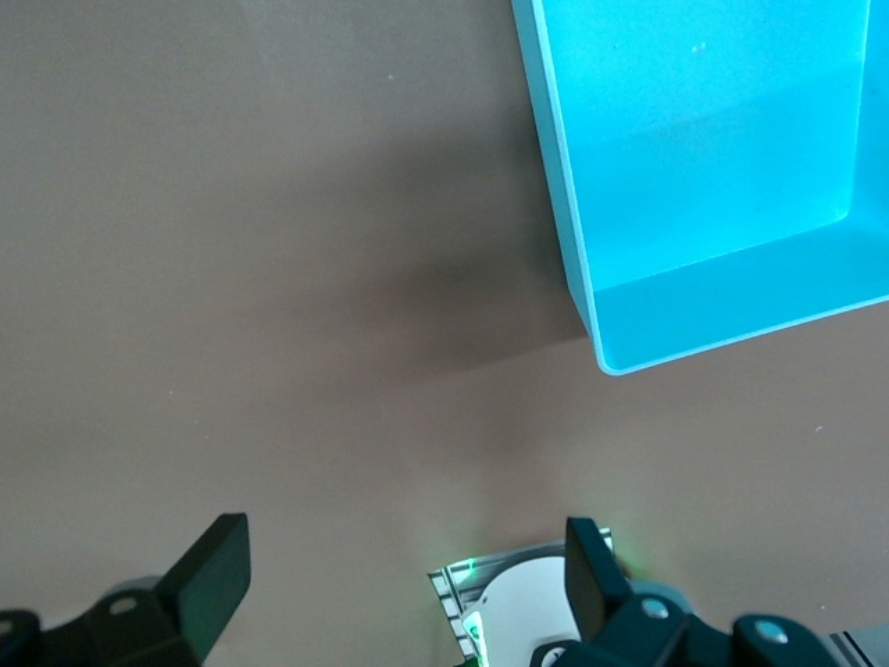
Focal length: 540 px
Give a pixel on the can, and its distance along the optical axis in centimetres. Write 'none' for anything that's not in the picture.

none

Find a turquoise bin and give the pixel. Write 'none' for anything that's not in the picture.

(577, 264)

